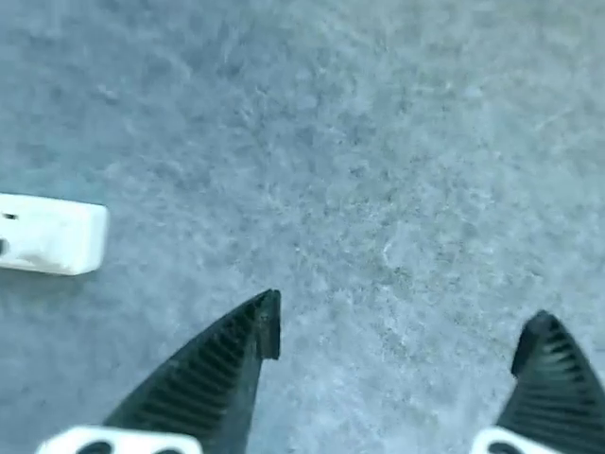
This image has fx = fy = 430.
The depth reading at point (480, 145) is 0.191 m.
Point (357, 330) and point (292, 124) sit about 0.097 m from each other.
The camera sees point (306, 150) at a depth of 0.188 m.
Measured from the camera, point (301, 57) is 0.186 m away.
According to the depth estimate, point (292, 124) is 0.187 m from the camera.
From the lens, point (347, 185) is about 0.190 m away.
